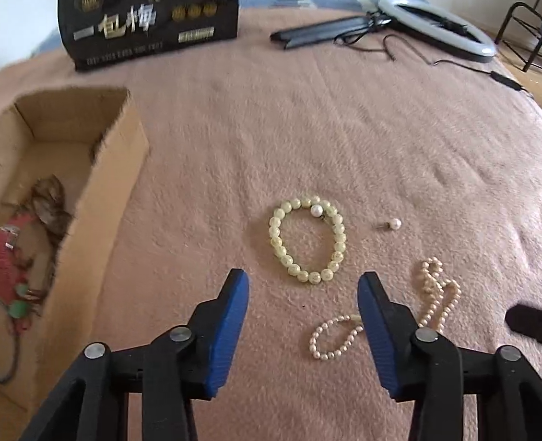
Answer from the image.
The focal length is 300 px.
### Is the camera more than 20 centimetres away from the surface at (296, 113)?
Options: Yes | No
Yes

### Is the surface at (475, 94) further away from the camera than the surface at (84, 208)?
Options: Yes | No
Yes

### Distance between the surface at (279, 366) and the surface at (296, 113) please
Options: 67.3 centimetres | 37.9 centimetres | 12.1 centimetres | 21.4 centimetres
21.4 centimetres

